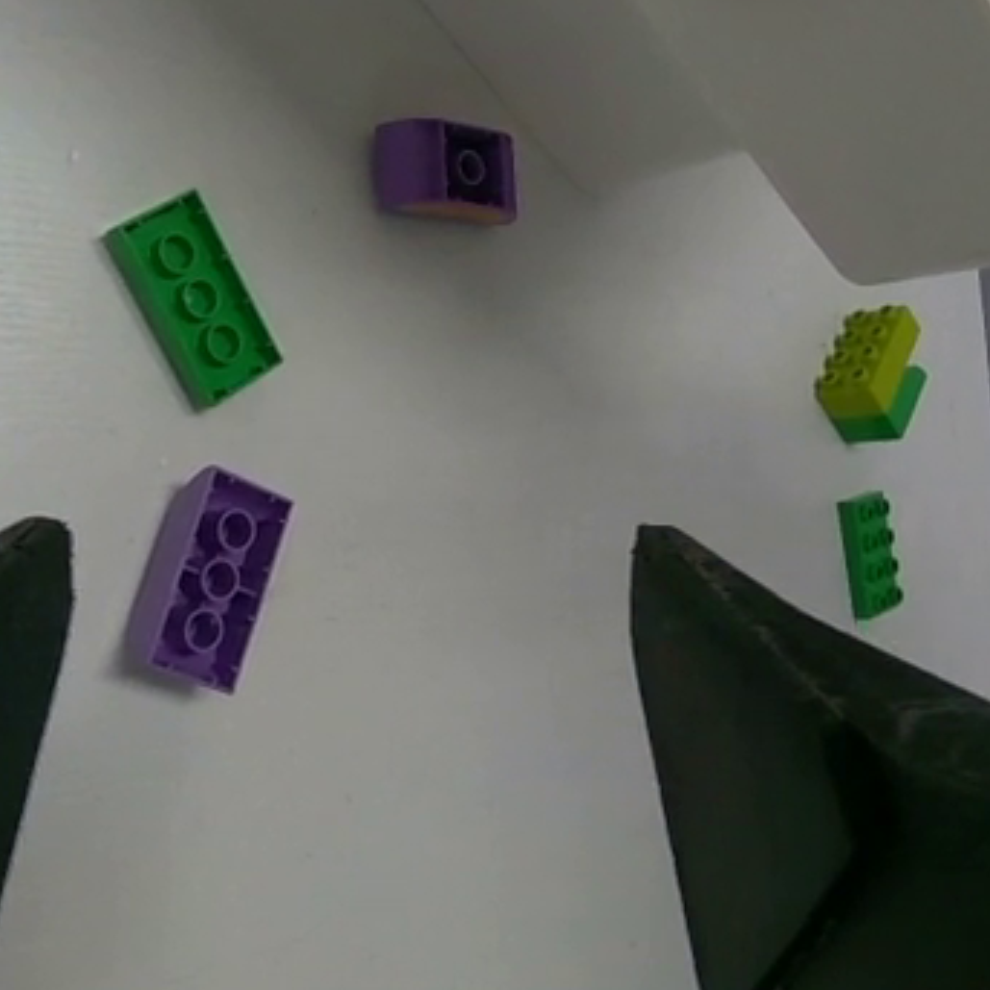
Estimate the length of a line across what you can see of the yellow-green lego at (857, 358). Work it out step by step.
Physical span ≈ 3.6 cm
Edge pixels: (833, 351), (901, 373)
Span in the image = sqrt((901 - 833)^2 + (373 - 351)^2) = 71 px
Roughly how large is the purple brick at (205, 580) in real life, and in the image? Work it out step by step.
Physical span ≈ 6.1 cm
Edge pixels: (175, 673), (239, 481)
Span in the image = sqrt((239 - 175)^2 + (673 - 481)^2) = 202 px
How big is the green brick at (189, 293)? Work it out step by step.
Physical span ≈ 6.3 cm
Edge pixels: (147, 210), (238, 388)
Span in the image = sqrt((238 - 147)^2 + (388 - 210)^2) = 200 px
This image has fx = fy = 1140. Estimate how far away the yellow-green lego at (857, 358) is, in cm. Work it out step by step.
Distance = focal length * physical span / span in the image = 1140 * 3.6 / 71 = 57.8 cm
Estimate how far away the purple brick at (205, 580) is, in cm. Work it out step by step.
Distance = focal length * physical span / span in the image = 1140 * 6.1 / 202 = 34.4 cm
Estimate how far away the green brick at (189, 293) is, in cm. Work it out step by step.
Distance = focal length * physical span / span in the image = 1140 * 6.3 / 200 = 35.9 cm
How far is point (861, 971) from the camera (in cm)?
7.6
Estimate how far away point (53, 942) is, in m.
0.327
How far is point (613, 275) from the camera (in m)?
0.501
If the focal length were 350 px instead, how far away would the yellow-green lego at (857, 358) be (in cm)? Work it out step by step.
Distance = focal length * physical span / span in the image = 350 * 3.6 / 71 = 17.7 cm
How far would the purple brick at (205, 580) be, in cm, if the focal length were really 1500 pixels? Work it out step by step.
Distance = focal length * physical span / span in the image = 1500 * 6.1 / 202 = 45.3 cm
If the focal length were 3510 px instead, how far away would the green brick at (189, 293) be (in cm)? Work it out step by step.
Distance = focal length * physical span / span in the image = 3510 * 6.3 / 200 = 110.6 cm
